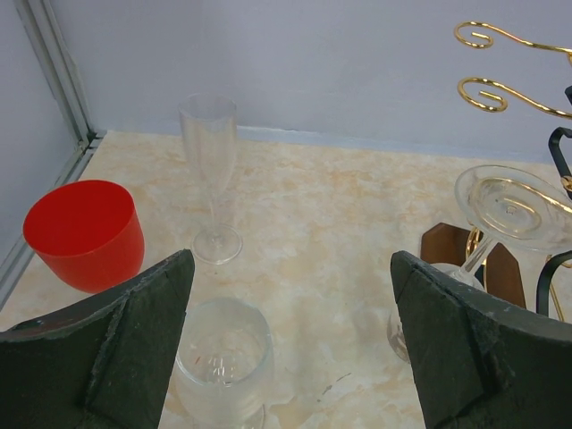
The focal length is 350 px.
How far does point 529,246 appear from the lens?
7.45 inches

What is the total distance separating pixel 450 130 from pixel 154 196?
56.0cm

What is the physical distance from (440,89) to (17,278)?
70.1 cm

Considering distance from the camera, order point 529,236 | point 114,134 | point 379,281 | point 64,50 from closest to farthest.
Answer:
1. point 529,236
2. point 379,281
3. point 64,50
4. point 114,134

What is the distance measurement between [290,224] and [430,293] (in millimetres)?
413

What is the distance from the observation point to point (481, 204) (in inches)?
8.17

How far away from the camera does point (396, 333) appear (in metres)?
0.416

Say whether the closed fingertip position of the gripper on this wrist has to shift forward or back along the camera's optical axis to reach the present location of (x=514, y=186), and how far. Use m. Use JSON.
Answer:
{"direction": "forward", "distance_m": 0.064}

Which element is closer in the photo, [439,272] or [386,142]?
[439,272]

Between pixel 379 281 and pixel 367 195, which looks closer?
pixel 379 281

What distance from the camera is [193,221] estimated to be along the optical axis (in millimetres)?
504

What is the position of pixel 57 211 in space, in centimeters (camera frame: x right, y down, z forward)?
(-20.0, -0.3, 29.7)

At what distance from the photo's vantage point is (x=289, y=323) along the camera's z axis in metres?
0.411

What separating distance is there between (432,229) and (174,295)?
0.488m

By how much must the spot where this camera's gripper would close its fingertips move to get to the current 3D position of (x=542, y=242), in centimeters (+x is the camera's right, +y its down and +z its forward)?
(13.8, -0.4, 4.2)

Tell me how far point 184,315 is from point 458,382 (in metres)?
0.099

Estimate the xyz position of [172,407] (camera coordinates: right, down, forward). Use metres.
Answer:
(-0.116, 0.188, 0.339)

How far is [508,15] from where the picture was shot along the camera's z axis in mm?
526

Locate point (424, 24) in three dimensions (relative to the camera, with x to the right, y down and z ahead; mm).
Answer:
(209, -296, 537)

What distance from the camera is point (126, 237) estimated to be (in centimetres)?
28.1

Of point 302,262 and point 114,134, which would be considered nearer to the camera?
point 302,262

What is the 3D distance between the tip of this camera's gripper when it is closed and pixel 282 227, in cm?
36.4

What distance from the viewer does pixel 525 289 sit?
18.81 inches

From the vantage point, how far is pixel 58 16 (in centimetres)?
52.2

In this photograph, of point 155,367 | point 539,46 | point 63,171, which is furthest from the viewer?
point 63,171

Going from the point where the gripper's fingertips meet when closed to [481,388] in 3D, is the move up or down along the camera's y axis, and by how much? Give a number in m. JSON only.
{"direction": "down", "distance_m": 0.020}
